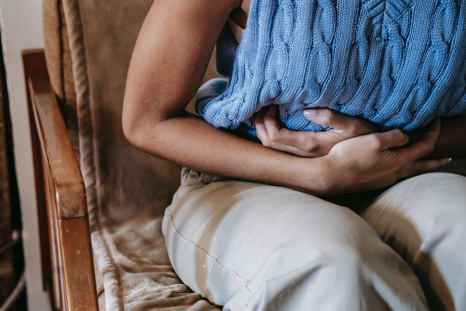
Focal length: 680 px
1. How far is the spot at pixel [412, 0] from the wooden armrest at [55, 142]? Reply in plain English.
I get 527 mm.
2. What is the distance between the camera and the wooden armrest at [55, 142]? Reply in plain English.
I'd say 968 mm.
3. Would you say the spot at pixel [75, 188] sits under 500 mm away from the camera? Return a boolean.
false
4. Tell me the distance from the camera to the spot at pixel [412, 0]. Reply in plain English.
Somewhere near 889 mm.
